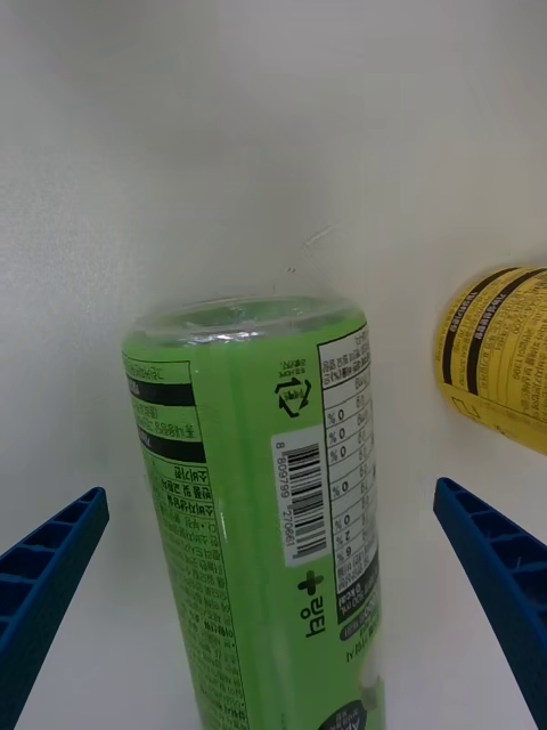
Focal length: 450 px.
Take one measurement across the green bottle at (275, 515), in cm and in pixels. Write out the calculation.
Real span ~ 5.8 cm
Opposite edges: (158, 520), (376, 511)
Apparent span = sqrt((376 - 158)**2 + (520 - 511)**2) = 218 px
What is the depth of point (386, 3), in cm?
14.2
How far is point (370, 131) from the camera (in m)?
0.150
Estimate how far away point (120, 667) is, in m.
0.169
